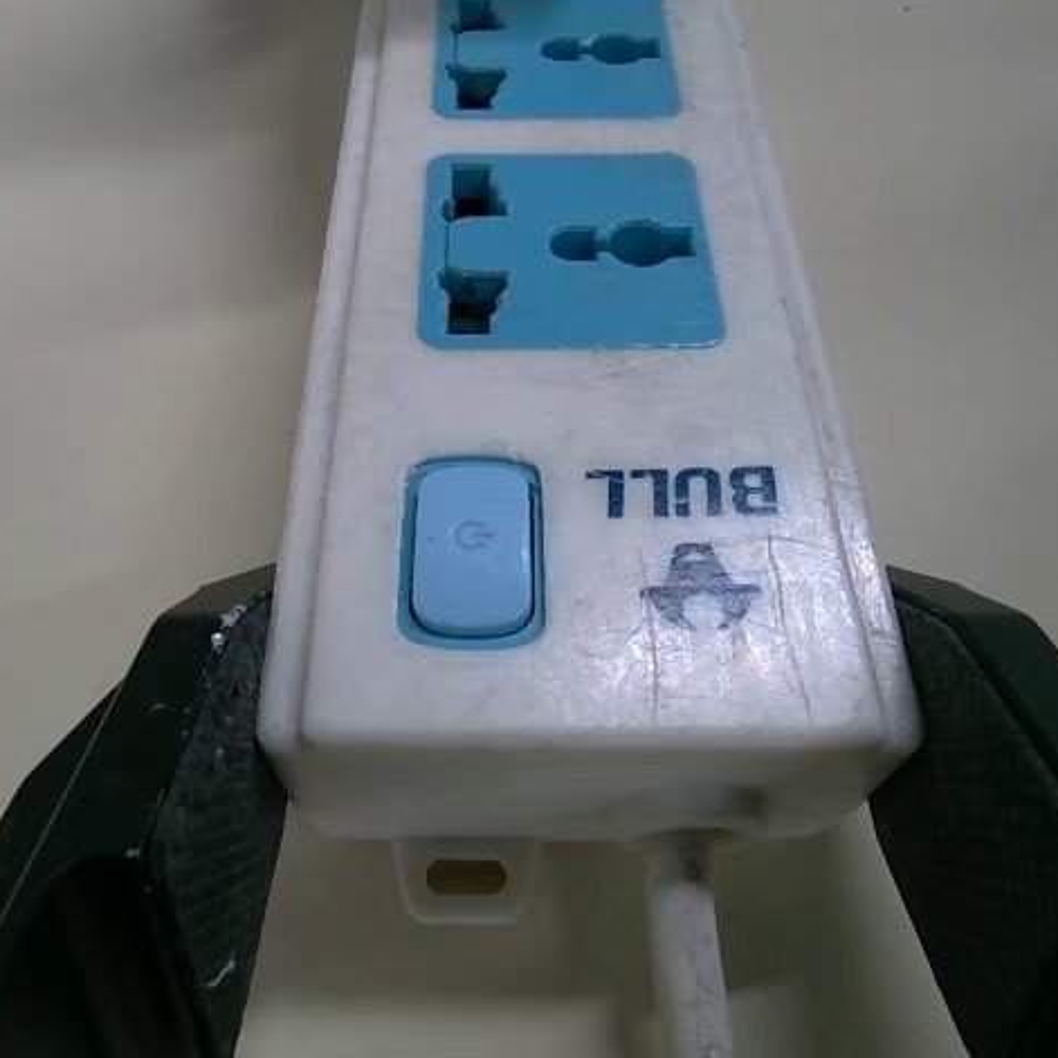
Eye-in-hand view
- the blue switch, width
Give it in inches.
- Looks like 0.4 inches.
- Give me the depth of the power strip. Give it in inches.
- Estimated at 3.0 inches.
